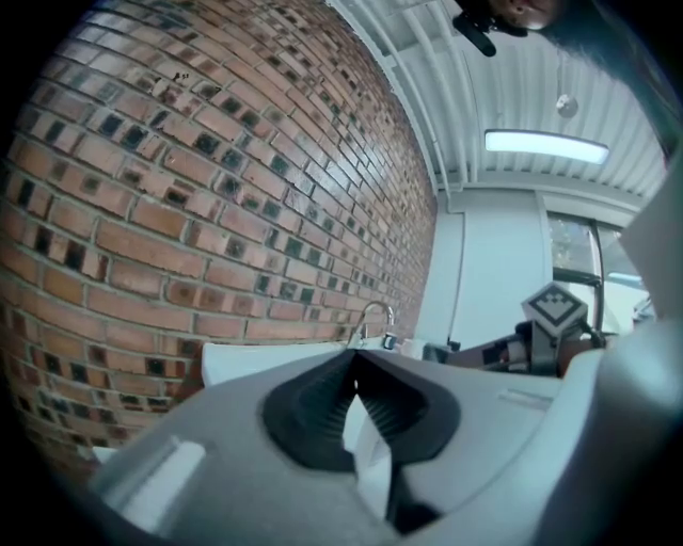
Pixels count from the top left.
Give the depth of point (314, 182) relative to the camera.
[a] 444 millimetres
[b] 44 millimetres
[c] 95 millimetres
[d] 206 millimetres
a
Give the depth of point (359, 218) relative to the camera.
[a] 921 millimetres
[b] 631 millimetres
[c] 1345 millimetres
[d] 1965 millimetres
b
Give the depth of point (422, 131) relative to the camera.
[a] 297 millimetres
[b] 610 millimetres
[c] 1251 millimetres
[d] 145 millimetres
c
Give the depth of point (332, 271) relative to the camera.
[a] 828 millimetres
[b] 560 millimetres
b
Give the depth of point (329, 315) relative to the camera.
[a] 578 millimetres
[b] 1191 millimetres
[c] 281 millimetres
a
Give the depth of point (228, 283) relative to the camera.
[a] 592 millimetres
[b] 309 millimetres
b
